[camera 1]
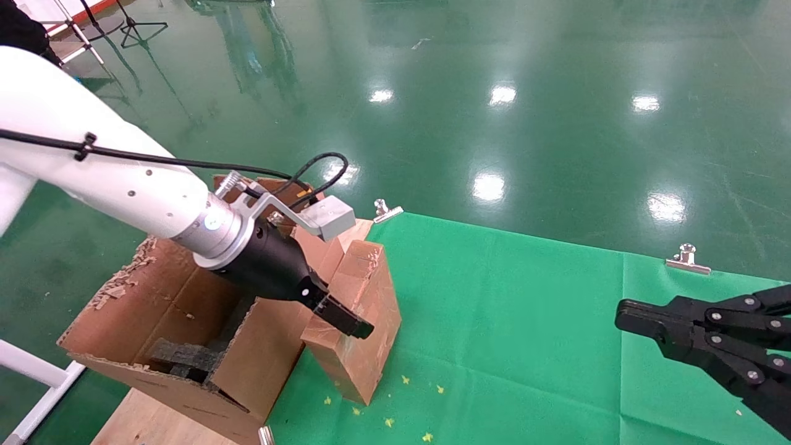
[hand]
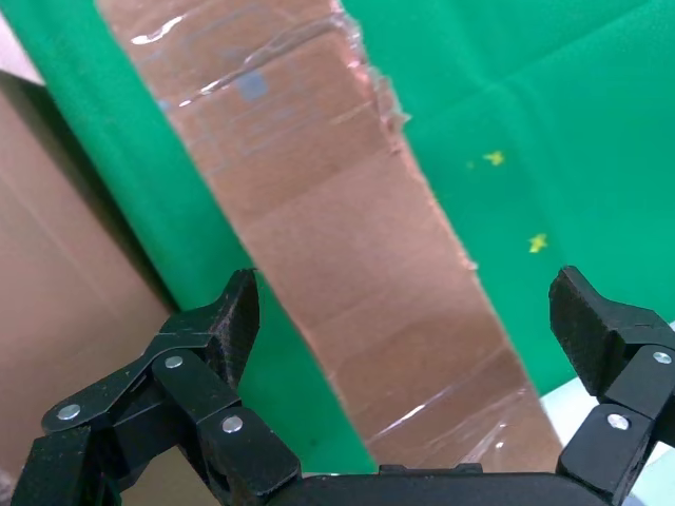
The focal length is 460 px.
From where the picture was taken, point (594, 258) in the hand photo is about 15.5 in away.
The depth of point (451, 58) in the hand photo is 13.7 in.
